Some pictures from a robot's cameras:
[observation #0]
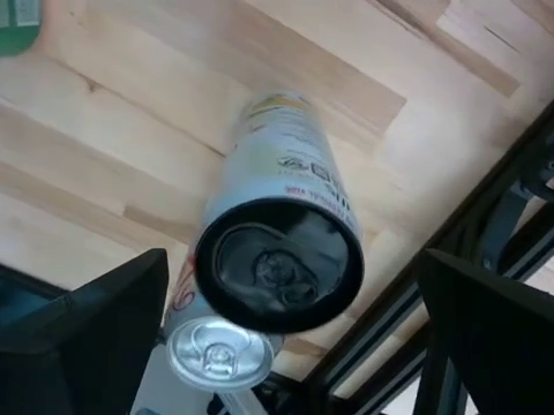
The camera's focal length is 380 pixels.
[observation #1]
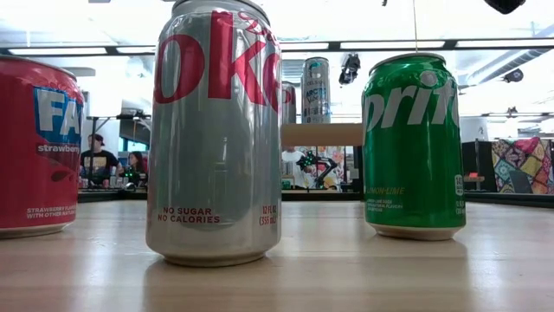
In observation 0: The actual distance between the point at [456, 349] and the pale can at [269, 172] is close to 2.8 inches.
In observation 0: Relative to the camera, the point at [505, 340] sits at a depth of 3.0 inches.
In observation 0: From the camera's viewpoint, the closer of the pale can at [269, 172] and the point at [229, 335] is the pale can at [269, 172].
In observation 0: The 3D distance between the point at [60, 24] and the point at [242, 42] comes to 4.4 inches.
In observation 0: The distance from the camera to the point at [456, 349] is 3.6 inches.
